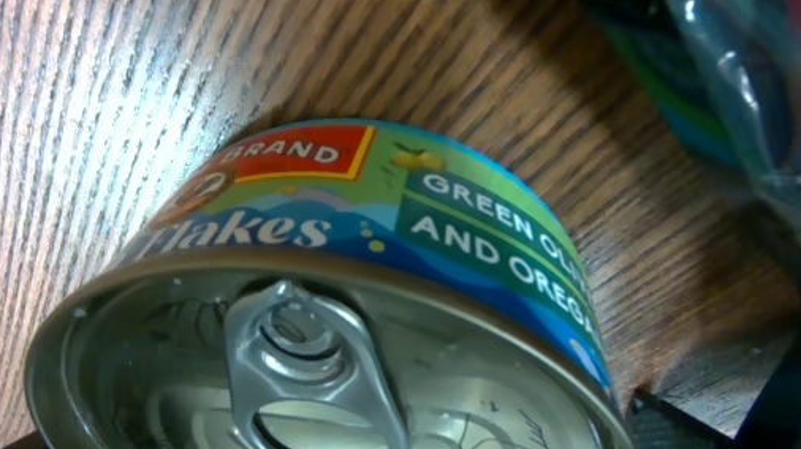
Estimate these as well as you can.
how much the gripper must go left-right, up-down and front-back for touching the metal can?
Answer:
left: 6 mm, up: 37 mm and back: 28 mm
